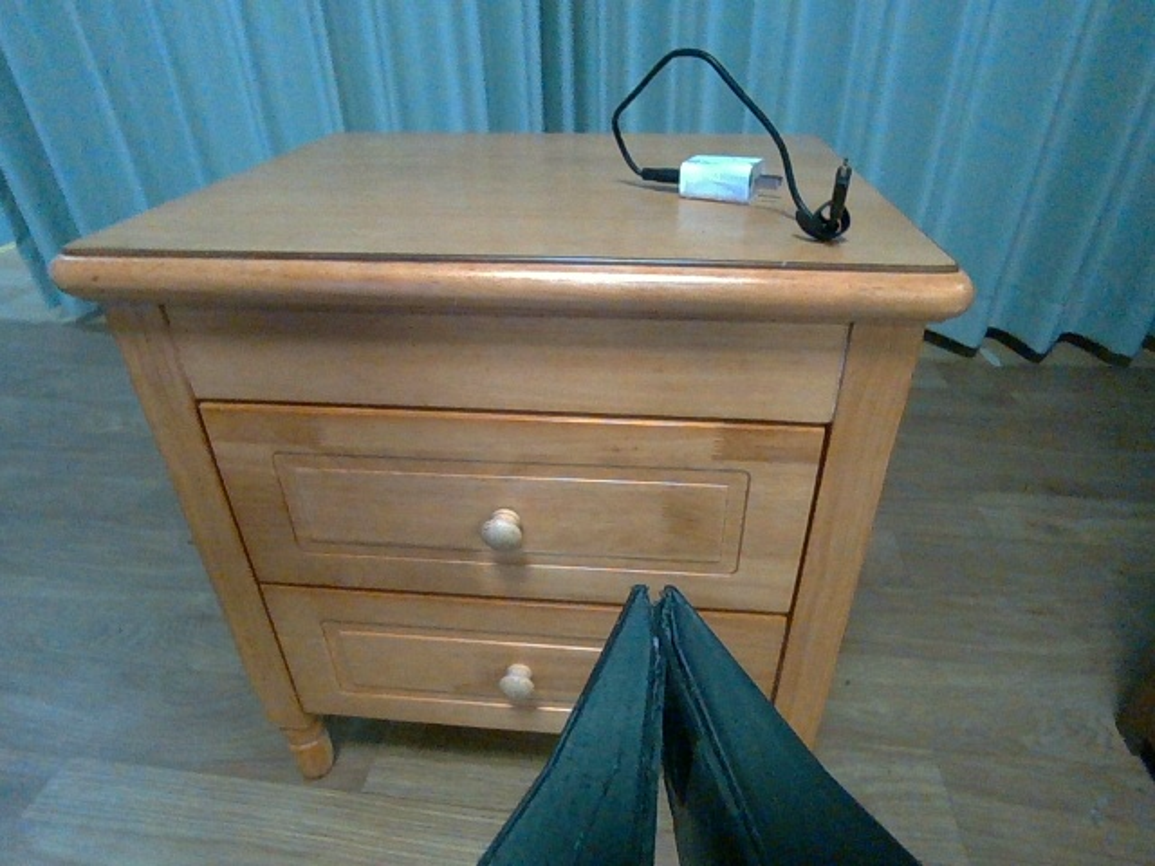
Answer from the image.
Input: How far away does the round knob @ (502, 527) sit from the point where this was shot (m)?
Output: 0.437
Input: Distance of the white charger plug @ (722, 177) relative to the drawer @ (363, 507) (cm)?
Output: 31.2
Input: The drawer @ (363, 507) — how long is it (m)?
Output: 0.369
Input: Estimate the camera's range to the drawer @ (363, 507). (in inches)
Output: 18.2
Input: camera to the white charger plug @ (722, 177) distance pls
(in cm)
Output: 45.5
